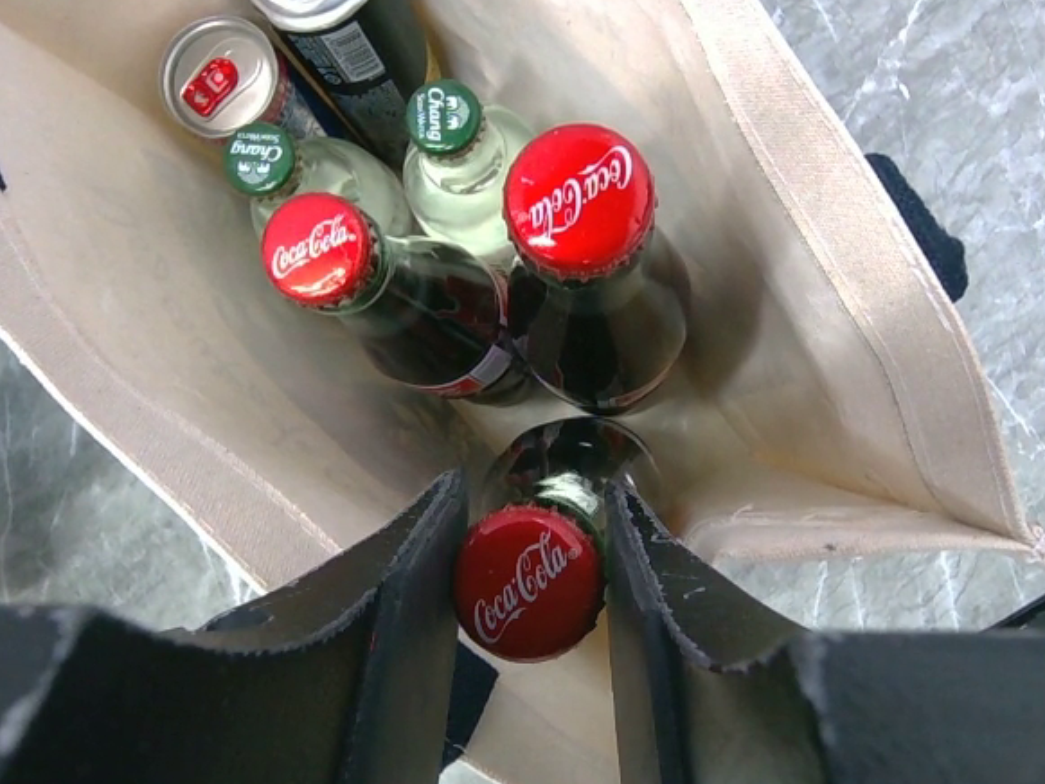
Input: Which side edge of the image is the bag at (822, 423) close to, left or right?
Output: right
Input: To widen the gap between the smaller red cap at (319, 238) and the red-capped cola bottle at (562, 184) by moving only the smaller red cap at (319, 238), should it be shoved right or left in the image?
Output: left
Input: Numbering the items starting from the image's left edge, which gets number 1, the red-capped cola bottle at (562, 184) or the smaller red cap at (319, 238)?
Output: the smaller red cap
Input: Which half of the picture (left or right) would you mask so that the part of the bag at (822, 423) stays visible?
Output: left
